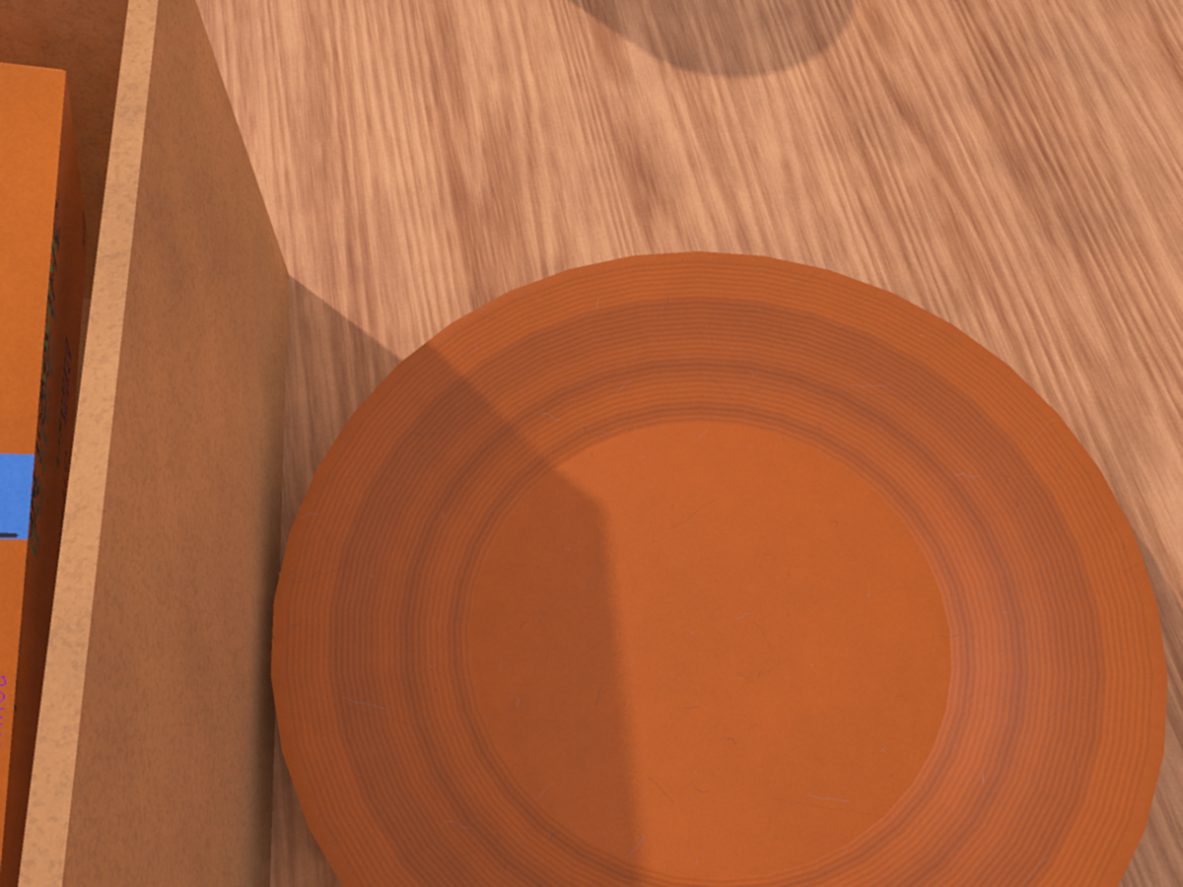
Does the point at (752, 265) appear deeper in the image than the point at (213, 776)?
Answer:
yes
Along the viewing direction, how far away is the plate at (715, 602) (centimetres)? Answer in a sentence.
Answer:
In this image, the depth of the plate at (715, 602) is roughly 30.8 centimetres.
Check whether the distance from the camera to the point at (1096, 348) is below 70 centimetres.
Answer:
yes
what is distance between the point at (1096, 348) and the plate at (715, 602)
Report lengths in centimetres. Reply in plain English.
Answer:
Straight-line distance, the point at (1096, 348) to the plate at (715, 602): 13.5 centimetres.
